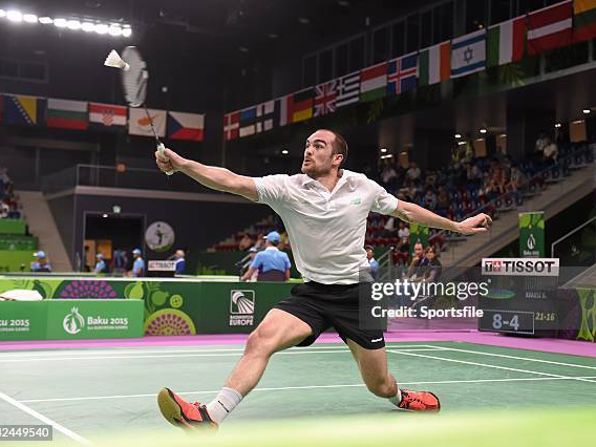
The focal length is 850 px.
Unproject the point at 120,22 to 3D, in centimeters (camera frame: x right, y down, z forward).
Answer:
(-593, -670, 2833)

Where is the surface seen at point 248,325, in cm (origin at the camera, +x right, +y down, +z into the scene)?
(-87, 178, 1478)

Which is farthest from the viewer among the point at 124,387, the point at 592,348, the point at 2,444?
the point at 592,348

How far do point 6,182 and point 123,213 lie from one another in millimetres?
5846

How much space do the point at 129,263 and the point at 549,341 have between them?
2432cm

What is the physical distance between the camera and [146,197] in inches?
1284

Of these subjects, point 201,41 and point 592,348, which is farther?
point 201,41

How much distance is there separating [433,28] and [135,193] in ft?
41.9

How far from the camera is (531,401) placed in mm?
6630

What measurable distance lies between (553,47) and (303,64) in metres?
15.1

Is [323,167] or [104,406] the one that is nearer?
[323,167]

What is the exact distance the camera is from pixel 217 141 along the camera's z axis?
122 feet

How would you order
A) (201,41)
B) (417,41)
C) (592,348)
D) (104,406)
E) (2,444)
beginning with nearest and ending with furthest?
(2,444), (104,406), (592,348), (417,41), (201,41)

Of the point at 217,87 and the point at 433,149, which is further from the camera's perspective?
the point at 217,87

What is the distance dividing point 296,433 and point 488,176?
21220 millimetres

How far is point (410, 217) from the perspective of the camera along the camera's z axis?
5.54 meters

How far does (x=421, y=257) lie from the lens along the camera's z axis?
17865 mm

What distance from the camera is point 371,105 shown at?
1044 inches

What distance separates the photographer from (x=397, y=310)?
15.1 m

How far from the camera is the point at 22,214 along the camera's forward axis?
3354 centimetres

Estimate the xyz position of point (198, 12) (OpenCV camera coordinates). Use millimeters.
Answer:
(-3527, -7521, 30201)

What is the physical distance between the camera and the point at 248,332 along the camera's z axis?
14769 mm

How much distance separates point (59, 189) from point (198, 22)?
8.54 metres
